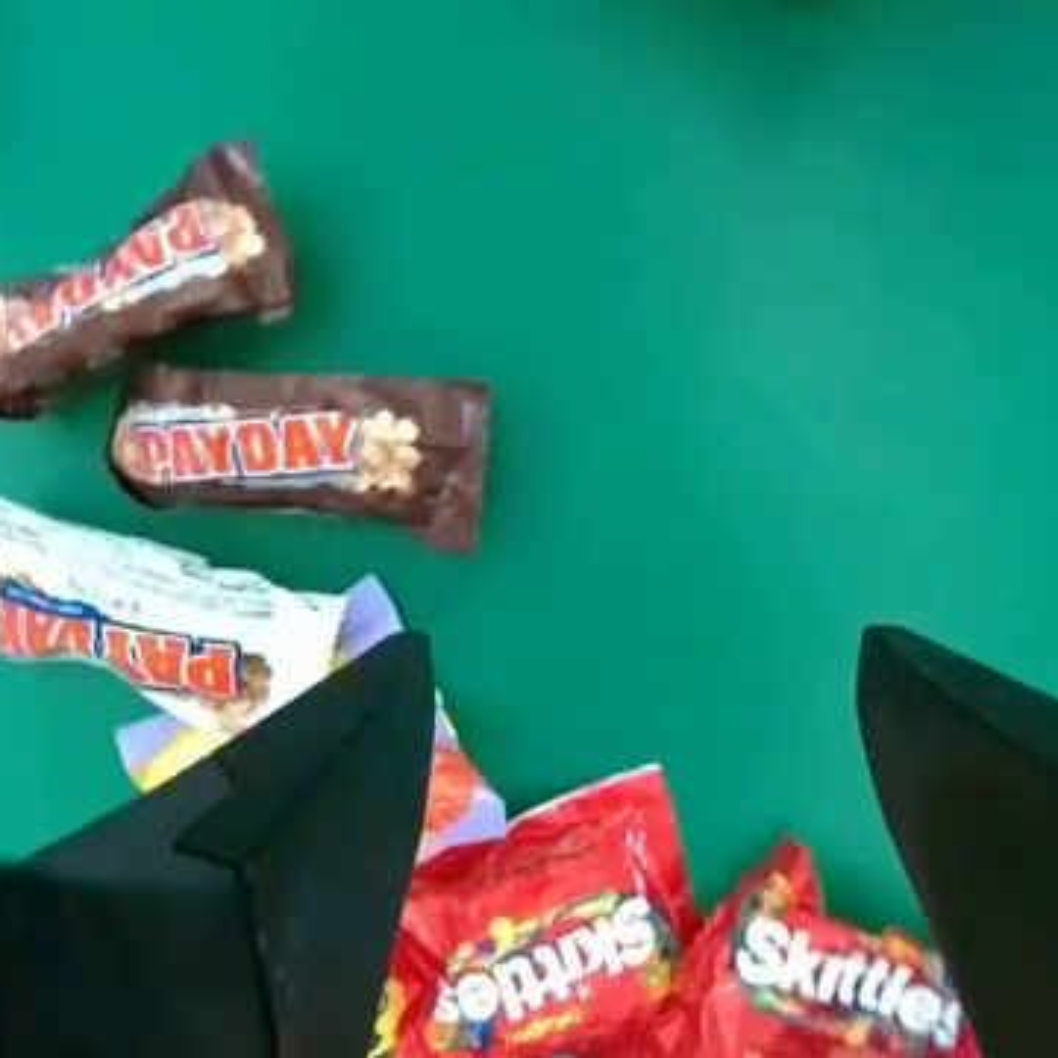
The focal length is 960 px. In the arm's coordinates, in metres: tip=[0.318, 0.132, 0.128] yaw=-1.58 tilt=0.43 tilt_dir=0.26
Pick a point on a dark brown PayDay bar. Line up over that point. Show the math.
Dark brown PayDay bar: pixel (27, 333)
Where the gripper would land: (654, 628)
Gap right in the image ≈ -0.144 m
Gap up in the image ≈ 0.069 m
Image right, in the arm's axes = (cos(yaw), sin(yaw)) = (cos(-1.58), sin(-1.58)) = (-0.009, -1.000)
Image up, in the arm's axes = (-sin(yaw), cos(yaw)) = (1.000, -0.009)
Move = gap right * image right + gap up * image up = -0.144 * (-0.009, -1.000) + 0.069 * (1.000, -0.009) = (0.070, 0.143) m
Target = tip + move = (0.318, 0.132) + (0.070, 0.143) = (0.388, 0.275) m
Distance to move = sqrt(0.070^2 + 0.143^2) = 0.159 m
Lined up already (within 0.02 m)? 0.159 >= 0.02, so no
